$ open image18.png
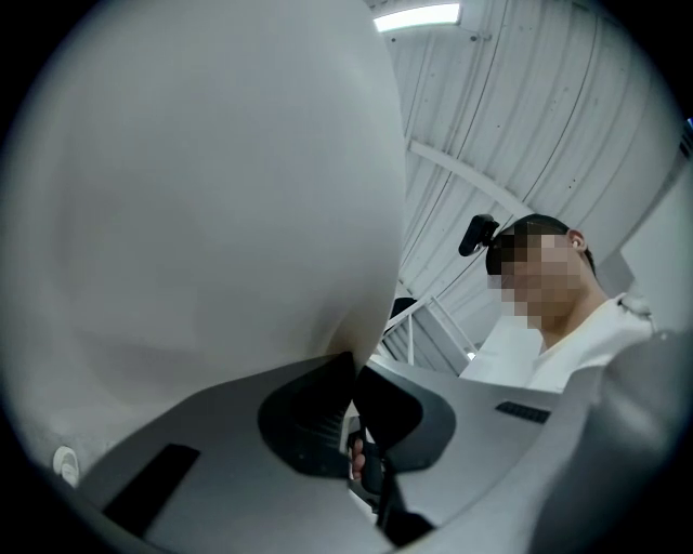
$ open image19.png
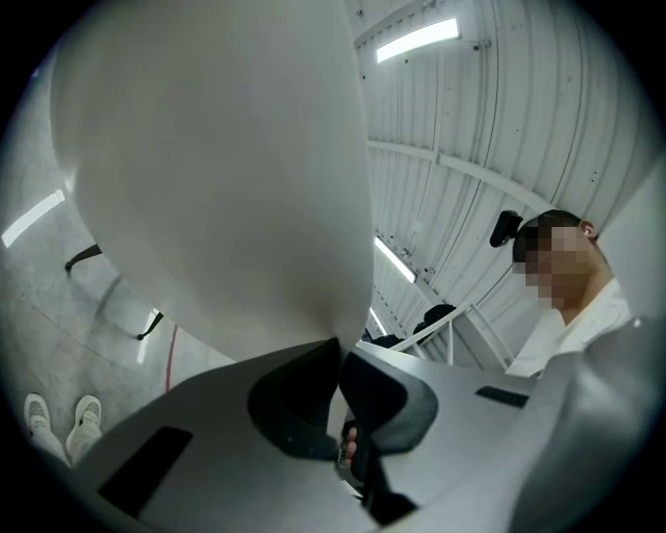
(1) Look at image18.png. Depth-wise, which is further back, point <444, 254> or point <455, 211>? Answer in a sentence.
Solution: For point <444, 254> versus point <455, 211>, the deeper object is point <444, 254>.
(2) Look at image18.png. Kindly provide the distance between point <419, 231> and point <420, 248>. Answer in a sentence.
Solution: The real-world distance between point <419, 231> and point <420, 248> is approximately 22 cm.
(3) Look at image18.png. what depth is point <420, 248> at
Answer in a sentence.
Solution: Point <420, 248> sits 196 cm from the camera.
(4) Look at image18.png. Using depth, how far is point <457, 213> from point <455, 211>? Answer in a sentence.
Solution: Taking depth into account, point <457, 213> and point <455, 211> are 3 cm apart.
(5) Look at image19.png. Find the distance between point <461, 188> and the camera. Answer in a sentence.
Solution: Point <461, 188> appears at a camera distance of 133 cm.
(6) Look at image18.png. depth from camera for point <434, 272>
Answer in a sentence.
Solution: The camera sees point <434, 272> at a depth of 190 cm.
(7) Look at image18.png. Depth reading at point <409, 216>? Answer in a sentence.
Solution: Point <409, 216> sits 191 cm from the camera.
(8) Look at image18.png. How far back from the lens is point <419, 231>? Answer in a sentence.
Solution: From the lens, point <419, 231> is about 188 cm away.
